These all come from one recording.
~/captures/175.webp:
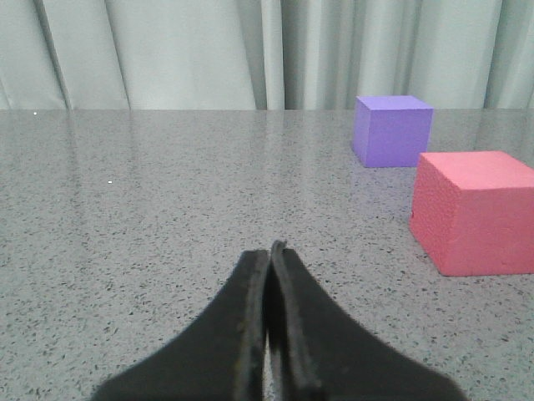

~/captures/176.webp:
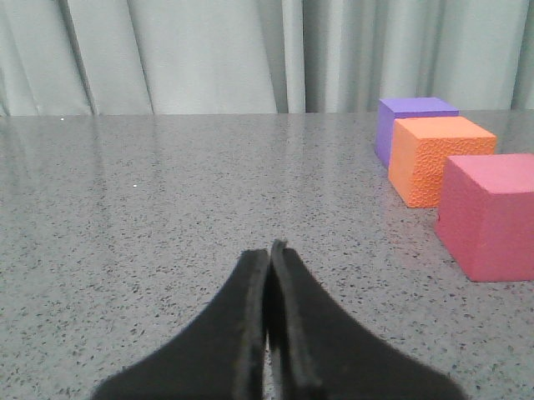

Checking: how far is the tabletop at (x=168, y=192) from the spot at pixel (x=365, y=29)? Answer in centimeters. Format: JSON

{"value_cm": 42.5}

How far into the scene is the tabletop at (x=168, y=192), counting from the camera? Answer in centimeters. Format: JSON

{"value_cm": 37.9}

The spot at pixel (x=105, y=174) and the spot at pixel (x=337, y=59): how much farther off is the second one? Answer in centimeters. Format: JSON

{"value_cm": 19.3}

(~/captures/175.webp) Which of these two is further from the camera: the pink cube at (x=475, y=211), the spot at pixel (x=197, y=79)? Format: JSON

{"value": "spot at pixel (x=197, y=79)"}

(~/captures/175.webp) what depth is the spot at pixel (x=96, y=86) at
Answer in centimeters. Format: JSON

{"value_cm": 62.5}

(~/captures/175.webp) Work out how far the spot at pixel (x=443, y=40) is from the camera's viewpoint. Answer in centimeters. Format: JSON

{"value_cm": 60.9}

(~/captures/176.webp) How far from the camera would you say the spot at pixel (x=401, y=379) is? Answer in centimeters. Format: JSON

{"value_cm": 6.0}

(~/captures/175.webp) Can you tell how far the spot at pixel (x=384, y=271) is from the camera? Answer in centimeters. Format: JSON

{"value_cm": 25.6}

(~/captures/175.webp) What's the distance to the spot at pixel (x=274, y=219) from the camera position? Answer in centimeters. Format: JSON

{"value_cm": 31.9}

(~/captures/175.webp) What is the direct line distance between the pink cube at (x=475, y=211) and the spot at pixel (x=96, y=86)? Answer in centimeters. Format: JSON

{"value_cm": 56.8}

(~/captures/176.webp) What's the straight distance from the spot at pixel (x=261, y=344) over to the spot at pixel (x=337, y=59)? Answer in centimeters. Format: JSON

{"value_cm": 58.7}

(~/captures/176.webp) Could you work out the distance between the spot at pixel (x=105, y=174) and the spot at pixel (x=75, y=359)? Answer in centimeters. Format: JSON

{"value_cm": 25.5}

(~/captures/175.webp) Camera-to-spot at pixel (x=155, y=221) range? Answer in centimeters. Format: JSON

{"value_cm": 31.8}

